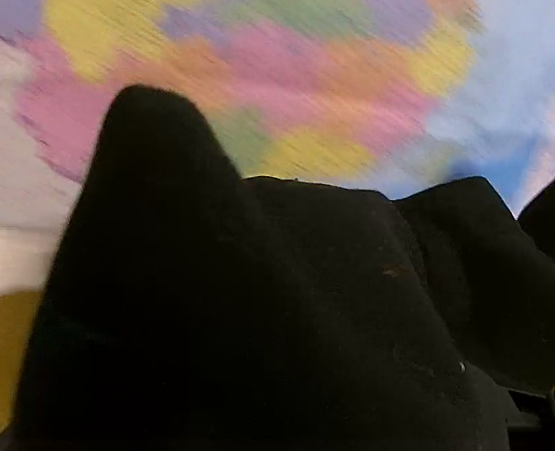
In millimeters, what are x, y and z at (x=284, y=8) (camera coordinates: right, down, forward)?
(3, -150, 257)

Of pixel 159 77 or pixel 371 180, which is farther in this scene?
pixel 371 180

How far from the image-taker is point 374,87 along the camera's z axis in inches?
11.63

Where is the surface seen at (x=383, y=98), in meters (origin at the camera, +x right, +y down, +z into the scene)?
(0.082, -0.098, 0.300)

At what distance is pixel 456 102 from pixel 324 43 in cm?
12.1

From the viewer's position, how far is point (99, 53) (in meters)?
0.270

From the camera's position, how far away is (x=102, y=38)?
264 millimetres

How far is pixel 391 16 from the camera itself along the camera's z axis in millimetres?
260

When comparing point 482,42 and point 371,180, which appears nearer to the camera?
point 482,42

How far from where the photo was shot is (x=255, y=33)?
0.881 feet

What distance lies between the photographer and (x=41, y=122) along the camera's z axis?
0.989 feet

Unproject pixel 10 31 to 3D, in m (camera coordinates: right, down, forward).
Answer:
(-0.219, -0.147, 0.251)

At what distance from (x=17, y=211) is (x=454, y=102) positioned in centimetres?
41.9

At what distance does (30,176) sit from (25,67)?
0.104 meters

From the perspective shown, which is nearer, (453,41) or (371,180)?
(453,41)

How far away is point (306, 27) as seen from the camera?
0.266m

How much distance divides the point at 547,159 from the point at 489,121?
0.090 m

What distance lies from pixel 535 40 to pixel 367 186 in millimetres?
197

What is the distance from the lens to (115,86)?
28.8cm

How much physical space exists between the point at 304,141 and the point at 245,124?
0.049 meters

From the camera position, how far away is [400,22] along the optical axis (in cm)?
26.3
